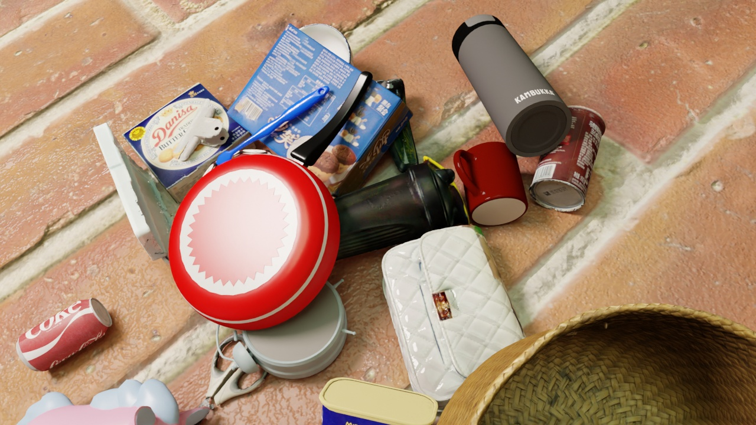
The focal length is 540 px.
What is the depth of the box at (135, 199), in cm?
70.7
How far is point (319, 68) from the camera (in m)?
0.709
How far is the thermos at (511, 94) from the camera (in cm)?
73.1
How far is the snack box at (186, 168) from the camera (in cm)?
81.2
